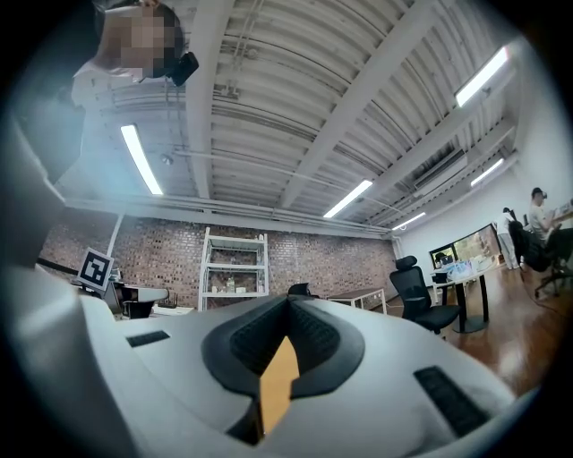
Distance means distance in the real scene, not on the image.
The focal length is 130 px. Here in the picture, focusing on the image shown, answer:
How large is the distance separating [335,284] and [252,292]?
2.24 meters

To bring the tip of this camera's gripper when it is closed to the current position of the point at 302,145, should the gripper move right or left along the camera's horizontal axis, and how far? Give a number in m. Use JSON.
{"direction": "right", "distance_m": 0.238}

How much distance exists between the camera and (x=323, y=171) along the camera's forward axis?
2.38 metres

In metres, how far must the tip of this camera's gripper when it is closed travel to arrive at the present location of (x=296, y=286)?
1.49

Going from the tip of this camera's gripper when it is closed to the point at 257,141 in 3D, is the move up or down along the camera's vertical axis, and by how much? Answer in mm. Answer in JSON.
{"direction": "up", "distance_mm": 1294}

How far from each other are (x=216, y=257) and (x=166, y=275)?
104.8 cm

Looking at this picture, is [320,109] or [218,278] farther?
[218,278]

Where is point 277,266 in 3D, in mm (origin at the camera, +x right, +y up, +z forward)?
(-209, -839, 2873)

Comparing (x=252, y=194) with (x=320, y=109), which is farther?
(x=252, y=194)

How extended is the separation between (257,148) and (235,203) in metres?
1.11

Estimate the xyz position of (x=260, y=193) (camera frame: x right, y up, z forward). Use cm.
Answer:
(-57.8, 73.4, 287.1)

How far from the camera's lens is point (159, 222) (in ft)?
7.45

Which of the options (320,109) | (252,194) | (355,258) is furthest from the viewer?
(355,258)

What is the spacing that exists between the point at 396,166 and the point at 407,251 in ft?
13.07

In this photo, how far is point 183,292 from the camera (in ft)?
6.50

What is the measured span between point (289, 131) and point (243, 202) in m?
1.97

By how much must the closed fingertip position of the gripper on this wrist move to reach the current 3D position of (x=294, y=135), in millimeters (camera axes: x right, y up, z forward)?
(111, 1349, 1595)

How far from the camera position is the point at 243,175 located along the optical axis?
92.79 inches

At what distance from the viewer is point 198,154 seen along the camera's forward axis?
1397mm

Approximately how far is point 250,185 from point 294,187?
0.90m

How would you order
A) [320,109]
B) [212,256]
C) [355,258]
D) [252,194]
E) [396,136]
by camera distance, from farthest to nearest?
[355,258]
[252,194]
[212,256]
[396,136]
[320,109]

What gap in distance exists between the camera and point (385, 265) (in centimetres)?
438.1

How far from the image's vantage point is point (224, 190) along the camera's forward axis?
8.795ft

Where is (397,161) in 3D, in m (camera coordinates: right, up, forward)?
(2.155, 1.281, 2.048)

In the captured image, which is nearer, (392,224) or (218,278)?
(218,278)

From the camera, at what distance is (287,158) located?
6.868 ft

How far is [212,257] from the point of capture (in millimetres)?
2395
